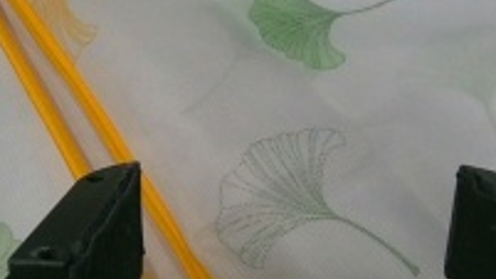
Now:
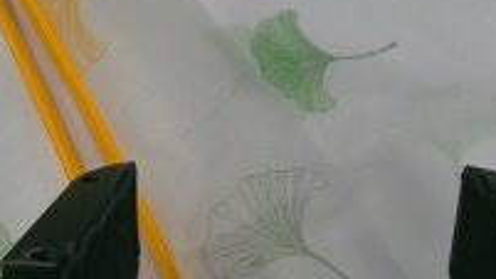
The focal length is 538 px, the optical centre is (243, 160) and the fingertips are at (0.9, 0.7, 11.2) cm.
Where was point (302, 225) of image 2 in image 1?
[322, 187]
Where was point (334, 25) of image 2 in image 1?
out of view
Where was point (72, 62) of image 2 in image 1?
[64, 51]
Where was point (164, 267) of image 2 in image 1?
[176, 248]
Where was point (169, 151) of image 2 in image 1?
[171, 128]
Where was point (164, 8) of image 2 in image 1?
out of view
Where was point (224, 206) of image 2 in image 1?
[235, 176]
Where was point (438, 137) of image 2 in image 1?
[462, 79]
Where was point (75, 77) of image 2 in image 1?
[68, 66]
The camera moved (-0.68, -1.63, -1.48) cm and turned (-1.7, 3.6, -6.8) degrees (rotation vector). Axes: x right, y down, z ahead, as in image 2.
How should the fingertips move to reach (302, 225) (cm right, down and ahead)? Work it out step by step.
Same point in image 1: (322, 187)
Lens distortion: small
Corrected for the turn = (322, 187) rotated by (1.7, -3.6, 6.8) degrees = (285, 178)
Disparity in y = 178 - 225 = -47 px
Pixels from centre = 178 - 160 = 18 px
Depth = (focal length · move down - pixels from centre · move ahead) / disparity = (538 · (-1.63) - 18 · (-1.48)) / (-47) = (-876.94 - (-26.64)) / (-47) = -850.3 / (-47) = 18.1 cm
Right of the camera = (x - centre x) · depth / focal length = (302 - 243) · 18.1 / 538 = 2.0 cm
Down from the camera = (y - centre y) · depth / focal length = (225 - 160) · 18.1 / 538 = 2.2 cm
From the fingertips = (right, down, depth) - fingertips = (2.0, 2.2, 18.1) - (0.9, 0.7, 11.2) = (1.1, 1.5, 6.9) cm
Would the fingertips close on that exact spot? no
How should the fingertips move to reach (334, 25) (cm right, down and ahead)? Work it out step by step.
Same point in image 1: out of view, so can't triangulate
Depth by eye ≈ 23.0 cm
Right of the camera = (x - centre x) · depth / focal length = (334 - 243) · 23.0 / 538 = 3.9 cm
Down from the camera = (y - centre y) · depth / focal length = (25 - 160) · 23.0 / 538 = -5.8 cm
From the fingertips = (right, down, depth) - fingertips = (3.9, -5.8, 23.0) - (0.9, 0.7, 11.2) = (3.0, -6.5, 11.8) cm
Would the fingertips close on that exact spot? no
